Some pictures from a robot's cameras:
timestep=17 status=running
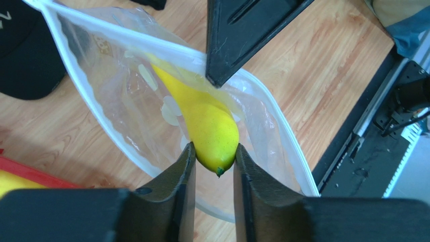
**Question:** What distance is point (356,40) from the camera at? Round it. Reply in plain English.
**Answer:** It's 50 centimetres away.

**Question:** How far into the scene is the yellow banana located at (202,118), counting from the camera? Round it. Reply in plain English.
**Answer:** Estimated at 14 centimetres.

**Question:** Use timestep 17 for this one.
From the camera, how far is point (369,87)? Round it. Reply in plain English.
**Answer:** Looks like 49 centimetres.

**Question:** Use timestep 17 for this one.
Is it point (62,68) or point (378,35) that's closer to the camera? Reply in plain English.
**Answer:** Point (62,68), it seems.

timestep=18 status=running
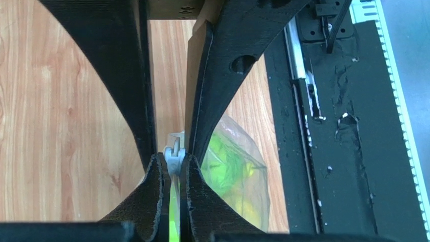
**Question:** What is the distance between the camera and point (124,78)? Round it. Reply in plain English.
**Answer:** I'd say 11 centimetres.

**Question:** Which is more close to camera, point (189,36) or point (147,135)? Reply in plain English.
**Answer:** Point (147,135), by the look of it.

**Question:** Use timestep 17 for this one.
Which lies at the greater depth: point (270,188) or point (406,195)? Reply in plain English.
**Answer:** I think point (406,195).

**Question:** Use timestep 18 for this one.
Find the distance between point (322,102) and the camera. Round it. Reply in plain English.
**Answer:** It's roughly 43 centimetres from the lens.

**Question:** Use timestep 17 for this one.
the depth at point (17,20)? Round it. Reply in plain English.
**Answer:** Maybe 32 centimetres.

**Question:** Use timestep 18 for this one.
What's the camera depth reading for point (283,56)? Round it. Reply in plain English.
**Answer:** 45 centimetres.

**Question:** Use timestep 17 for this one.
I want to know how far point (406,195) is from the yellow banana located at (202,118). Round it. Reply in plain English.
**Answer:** Looks like 55 centimetres.

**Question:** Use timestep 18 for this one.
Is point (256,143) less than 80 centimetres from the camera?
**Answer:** yes

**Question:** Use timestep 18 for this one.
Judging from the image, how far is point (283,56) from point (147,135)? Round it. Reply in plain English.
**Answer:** Somewhere around 35 centimetres.

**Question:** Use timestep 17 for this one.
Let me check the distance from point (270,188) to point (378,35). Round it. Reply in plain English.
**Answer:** roughly 62 centimetres

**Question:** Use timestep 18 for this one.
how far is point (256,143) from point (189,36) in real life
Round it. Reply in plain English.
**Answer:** That's roughly 17 centimetres.

